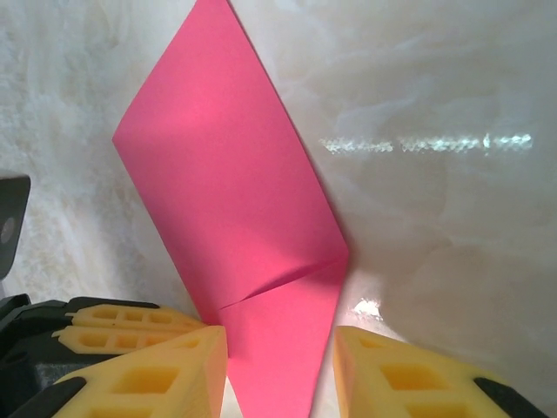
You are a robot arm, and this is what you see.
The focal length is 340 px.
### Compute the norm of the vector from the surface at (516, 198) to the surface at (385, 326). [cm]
5.0cm.

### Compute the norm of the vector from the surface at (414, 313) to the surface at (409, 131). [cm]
4.9cm.

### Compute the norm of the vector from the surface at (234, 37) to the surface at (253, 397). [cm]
14.6cm.

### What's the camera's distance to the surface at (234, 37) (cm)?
11.1cm.

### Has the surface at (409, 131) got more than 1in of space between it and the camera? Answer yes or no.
Yes.

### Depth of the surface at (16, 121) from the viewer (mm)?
280mm.

